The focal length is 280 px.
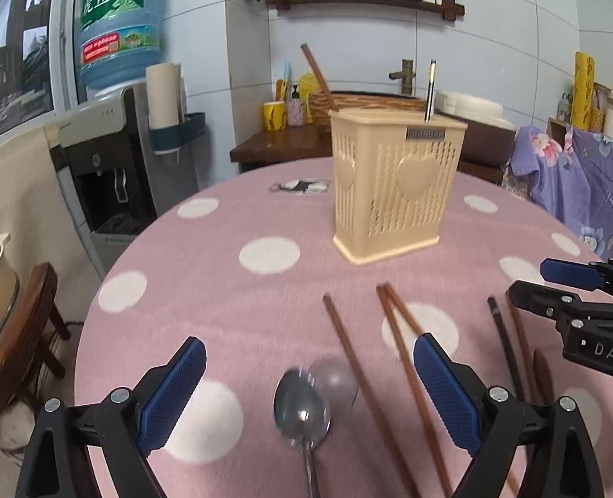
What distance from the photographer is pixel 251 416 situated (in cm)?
16.4

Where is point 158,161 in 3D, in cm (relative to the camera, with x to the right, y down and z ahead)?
(-40.1, -24.1, 65.0)

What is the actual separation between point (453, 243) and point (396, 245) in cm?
9.2

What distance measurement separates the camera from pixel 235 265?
30.3cm

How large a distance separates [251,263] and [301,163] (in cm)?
35.3

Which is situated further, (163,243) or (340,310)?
(163,243)

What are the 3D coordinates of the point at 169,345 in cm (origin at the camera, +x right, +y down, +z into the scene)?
(-12.1, 8.4, 21.3)

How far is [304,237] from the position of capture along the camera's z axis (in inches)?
13.59

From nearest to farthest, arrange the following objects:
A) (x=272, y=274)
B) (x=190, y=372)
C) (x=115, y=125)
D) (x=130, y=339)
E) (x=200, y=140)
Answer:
(x=190, y=372), (x=130, y=339), (x=272, y=274), (x=115, y=125), (x=200, y=140)

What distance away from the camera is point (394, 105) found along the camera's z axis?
631mm

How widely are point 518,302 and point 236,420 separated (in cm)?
20.6

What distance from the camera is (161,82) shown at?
1.628 feet

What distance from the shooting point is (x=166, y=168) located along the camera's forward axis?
69.4 centimetres

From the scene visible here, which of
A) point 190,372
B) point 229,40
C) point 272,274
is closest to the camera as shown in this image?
point 190,372

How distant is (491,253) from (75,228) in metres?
1.056

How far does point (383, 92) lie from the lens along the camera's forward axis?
960mm

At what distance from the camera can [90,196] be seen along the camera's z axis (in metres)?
0.655

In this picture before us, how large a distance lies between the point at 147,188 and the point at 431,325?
707 millimetres

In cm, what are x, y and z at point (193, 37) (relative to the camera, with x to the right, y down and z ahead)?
(-33.6, -63.2, 59.6)

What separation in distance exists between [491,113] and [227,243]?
680mm

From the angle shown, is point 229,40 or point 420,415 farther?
point 229,40

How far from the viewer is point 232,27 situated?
604 mm

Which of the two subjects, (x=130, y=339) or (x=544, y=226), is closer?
(x=130, y=339)
